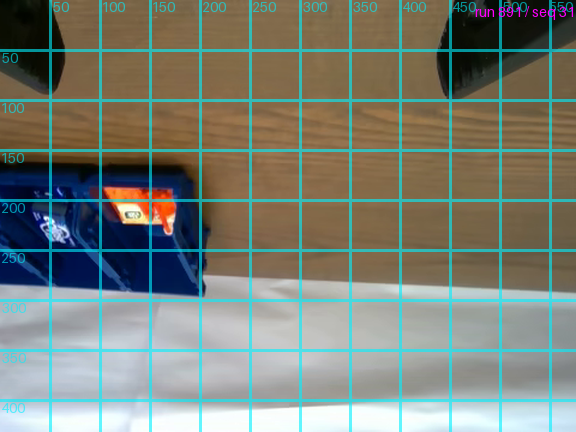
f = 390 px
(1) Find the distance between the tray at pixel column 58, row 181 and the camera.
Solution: 366 mm
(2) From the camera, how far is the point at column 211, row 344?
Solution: 554 mm
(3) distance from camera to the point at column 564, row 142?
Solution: 346 mm
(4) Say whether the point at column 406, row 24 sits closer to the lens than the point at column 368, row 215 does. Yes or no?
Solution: yes
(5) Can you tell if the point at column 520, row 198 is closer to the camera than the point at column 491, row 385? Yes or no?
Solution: yes
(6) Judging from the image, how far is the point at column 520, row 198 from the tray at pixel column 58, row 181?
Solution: 468 mm
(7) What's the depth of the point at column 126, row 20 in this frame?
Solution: 258 mm
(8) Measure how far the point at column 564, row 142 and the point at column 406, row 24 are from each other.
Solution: 190 mm
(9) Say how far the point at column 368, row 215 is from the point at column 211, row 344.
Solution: 293 mm
